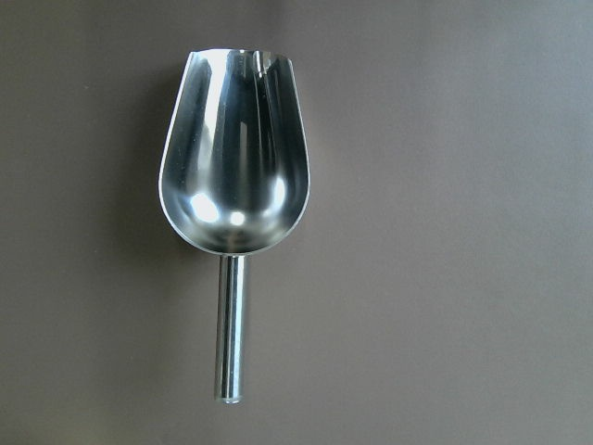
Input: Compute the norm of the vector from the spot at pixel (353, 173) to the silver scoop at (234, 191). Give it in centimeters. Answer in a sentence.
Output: My estimate is 9.1 centimetres.
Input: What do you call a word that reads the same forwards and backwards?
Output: A palindrome
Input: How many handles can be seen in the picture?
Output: There is one handle.
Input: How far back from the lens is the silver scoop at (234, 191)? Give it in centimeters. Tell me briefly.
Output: Looks like 28.9 centimetres.
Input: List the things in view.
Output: A shiny metal scoop on a plain grey-brown surface.
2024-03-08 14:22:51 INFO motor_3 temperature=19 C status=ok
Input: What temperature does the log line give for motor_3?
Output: The log gives 19 C for motor_3.
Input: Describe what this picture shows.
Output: A shiny metal scoop with a straight handle lies on a plain, dull grey-brown surface, seen from above.
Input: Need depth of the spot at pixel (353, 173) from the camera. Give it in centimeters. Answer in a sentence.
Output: I'd estimate 32.0 centimetres.
